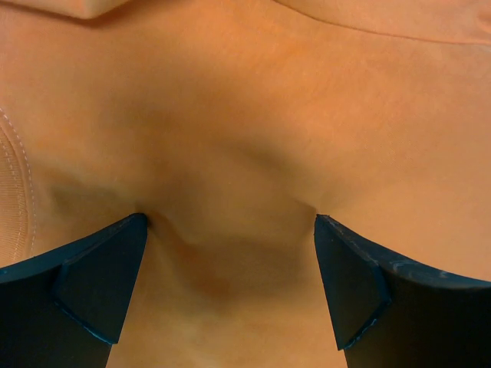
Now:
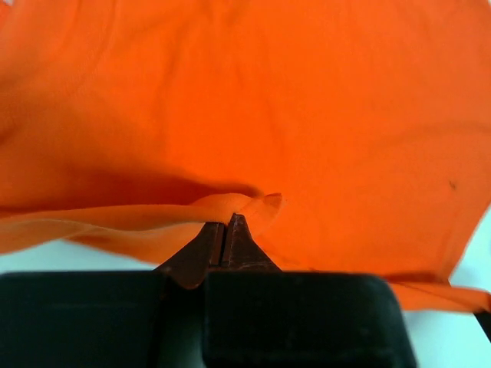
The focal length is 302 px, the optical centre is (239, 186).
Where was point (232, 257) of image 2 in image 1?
on the gripper
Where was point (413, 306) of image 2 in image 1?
out of view
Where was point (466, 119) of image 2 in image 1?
out of view
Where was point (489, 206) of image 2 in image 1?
out of view
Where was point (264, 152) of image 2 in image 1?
hidden
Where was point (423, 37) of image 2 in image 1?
out of view
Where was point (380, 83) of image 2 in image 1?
out of view
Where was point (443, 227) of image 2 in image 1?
out of view
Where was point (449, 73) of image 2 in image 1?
out of view
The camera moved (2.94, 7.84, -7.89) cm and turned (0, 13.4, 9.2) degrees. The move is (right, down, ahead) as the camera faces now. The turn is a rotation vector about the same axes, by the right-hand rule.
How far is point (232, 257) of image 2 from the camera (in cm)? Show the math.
Match in image 1: it moves with the camera, so can't triangulate
Estimated depth: about 9.0 cm
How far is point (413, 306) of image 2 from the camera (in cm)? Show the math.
Match in image 1: out of view, so can't triangulate
Estimated depth: about 37.3 cm
